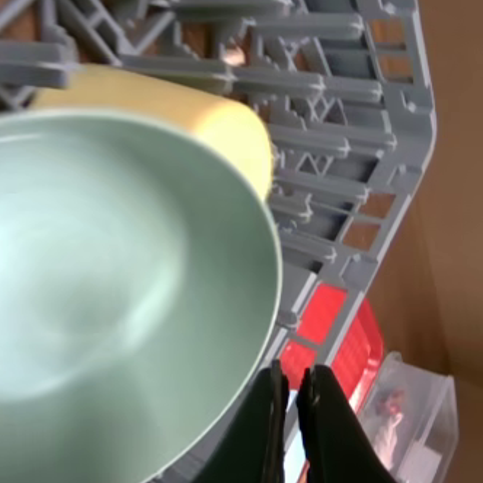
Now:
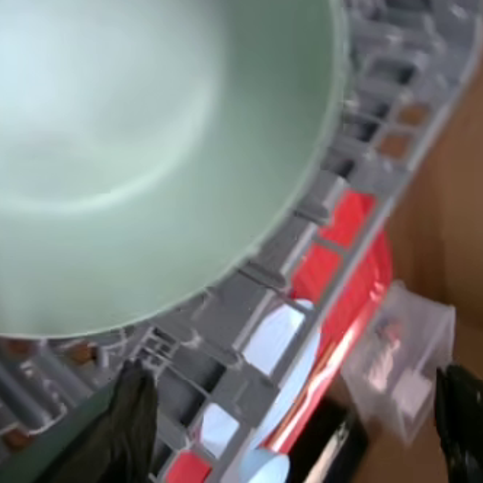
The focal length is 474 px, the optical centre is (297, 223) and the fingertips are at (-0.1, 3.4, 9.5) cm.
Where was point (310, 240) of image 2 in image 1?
[284, 342]
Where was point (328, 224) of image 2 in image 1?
[299, 326]
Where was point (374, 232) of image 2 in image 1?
[348, 324]
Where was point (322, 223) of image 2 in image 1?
[291, 328]
